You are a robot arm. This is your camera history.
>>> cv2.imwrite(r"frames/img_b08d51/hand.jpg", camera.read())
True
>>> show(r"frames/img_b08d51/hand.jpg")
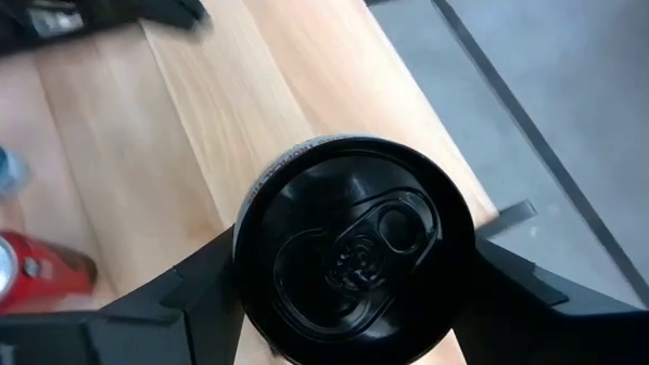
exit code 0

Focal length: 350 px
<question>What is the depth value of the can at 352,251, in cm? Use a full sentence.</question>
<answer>In camera coordinates, the can at 352,251 has a depth of 8.0cm.</answer>
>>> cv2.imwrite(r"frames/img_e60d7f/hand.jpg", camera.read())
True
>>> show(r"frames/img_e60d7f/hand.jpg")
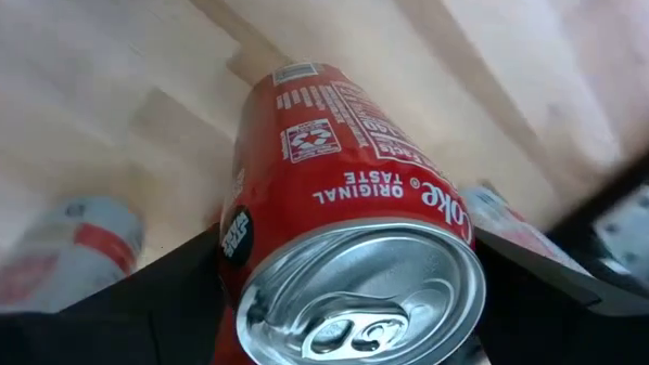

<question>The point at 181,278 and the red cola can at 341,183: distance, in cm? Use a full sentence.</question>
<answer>The estimated distance from the red cola can at 341,183 to the point at 181,278 is 3.7cm.</answer>
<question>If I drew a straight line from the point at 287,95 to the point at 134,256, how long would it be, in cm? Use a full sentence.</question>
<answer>Measured point to point, the point at 287,95 and the point at 134,256 are 13.8cm apart.</answer>
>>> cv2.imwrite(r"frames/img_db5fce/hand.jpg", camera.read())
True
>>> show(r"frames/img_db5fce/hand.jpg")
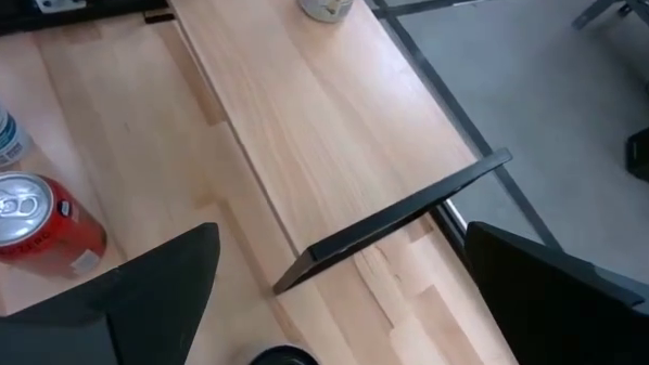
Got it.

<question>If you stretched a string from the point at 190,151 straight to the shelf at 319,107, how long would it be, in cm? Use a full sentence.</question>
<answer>The real-world distance between the point at 190,151 and the shelf at 319,107 is approximately 19.0cm.</answer>
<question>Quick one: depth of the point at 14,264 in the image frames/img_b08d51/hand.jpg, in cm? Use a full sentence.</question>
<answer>As far as I can tell, the point at 14,264 in the image frames/img_b08d51/hand.jpg is 23.4cm from the camera.</answer>
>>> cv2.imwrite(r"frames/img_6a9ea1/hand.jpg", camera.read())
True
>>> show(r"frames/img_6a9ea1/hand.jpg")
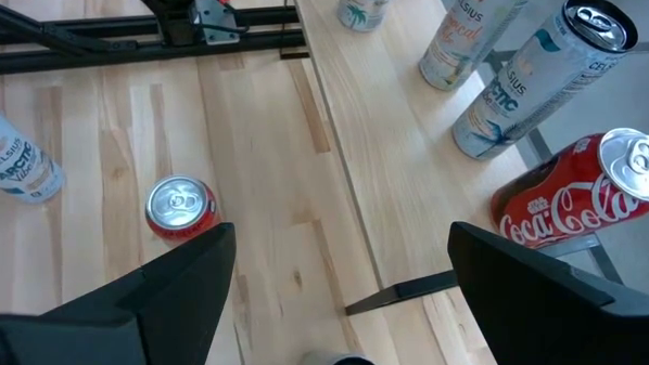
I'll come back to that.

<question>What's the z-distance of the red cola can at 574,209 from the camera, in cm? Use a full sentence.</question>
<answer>From the viewpoint of this photo, the red cola can at 574,209 is 25.7cm away.</answer>
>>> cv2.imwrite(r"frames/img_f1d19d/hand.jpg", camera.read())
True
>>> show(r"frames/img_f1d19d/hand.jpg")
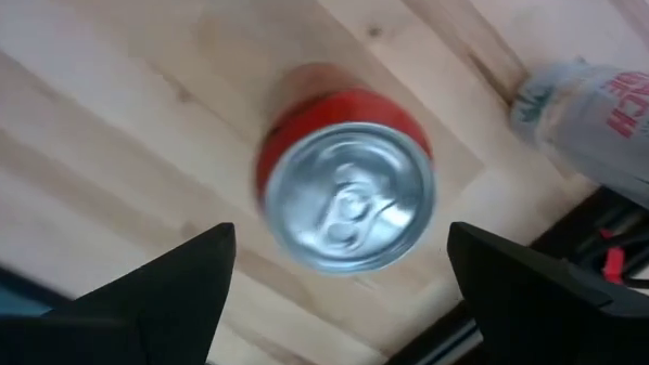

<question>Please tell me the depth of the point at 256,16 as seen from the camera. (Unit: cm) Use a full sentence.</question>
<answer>The estimated depth of the point at 256,16 from the camera is 19.4cm.</answer>
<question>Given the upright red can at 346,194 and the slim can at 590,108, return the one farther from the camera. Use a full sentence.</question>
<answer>Between the slim can at 590,108 and the upright red can at 346,194, the one that lies farther from the camera is the slim can.</answer>
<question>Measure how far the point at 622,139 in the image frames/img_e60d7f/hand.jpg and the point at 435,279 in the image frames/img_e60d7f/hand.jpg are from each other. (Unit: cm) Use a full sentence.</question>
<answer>The point at 435,279 in the image frames/img_e60d7f/hand.jpg lies at a distance from the point at 622,139 in the image frames/img_e60d7f/hand.jpg of about 27.6cm.</answer>
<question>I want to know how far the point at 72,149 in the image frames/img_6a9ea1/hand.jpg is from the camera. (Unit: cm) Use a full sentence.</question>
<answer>In camera coordinates, the point at 72,149 in the image frames/img_6a9ea1/hand.jpg has a depth of 44.6cm.</answer>
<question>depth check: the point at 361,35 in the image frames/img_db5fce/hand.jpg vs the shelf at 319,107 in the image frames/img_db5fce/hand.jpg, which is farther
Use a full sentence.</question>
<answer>Of the point at 361,35 in the image frames/img_db5fce/hand.jpg and the shelf at 319,107 in the image frames/img_db5fce/hand.jpg, the more distant from the viewpoint is the point at 361,35 in the image frames/img_db5fce/hand.jpg.</answer>
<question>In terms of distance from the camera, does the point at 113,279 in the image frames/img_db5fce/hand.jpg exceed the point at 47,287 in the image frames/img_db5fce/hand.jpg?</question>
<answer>no</answer>
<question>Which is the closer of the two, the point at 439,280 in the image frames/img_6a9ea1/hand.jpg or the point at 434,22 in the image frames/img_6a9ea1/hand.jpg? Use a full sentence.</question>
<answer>Comparing the point at 439,280 in the image frames/img_6a9ea1/hand.jpg with the point at 434,22 in the image frames/img_6a9ea1/hand.jpg, the nearer to the camera is the point at 439,280 in the image frames/img_6a9ea1/hand.jpg.</answer>
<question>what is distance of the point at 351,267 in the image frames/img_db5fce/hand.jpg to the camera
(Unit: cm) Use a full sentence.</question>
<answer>The point at 351,267 in the image frames/img_db5fce/hand.jpg sits 41.4cm from the camera.</answer>
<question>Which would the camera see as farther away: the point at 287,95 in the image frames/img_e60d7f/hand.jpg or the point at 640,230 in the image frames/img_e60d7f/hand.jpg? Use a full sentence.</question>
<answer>Comparing how far the point at 287,95 in the image frames/img_e60d7f/hand.jpg and the point at 640,230 in the image frames/img_e60d7f/hand.jpg are from the camera, the farther is the point at 640,230 in the image frames/img_e60d7f/hand.jpg.</answer>
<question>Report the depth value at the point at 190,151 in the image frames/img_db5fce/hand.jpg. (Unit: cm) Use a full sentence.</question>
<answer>The depth of the point at 190,151 in the image frames/img_db5fce/hand.jpg is 41.5cm.</answer>
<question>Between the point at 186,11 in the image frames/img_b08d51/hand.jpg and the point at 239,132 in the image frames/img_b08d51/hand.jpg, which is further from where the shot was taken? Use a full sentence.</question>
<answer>Of the point at 239,132 in the image frames/img_b08d51/hand.jpg and the point at 186,11 in the image frames/img_b08d51/hand.jpg, the more distant from the viewpoint is the point at 239,132 in the image frames/img_b08d51/hand.jpg.</answer>
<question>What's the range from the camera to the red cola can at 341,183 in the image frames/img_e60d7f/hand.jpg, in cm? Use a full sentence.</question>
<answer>The red cola can at 341,183 in the image frames/img_e60d7f/hand.jpg appears at a camera distance of 7.0cm.</answer>
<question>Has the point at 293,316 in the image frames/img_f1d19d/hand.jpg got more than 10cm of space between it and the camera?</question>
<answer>yes</answer>
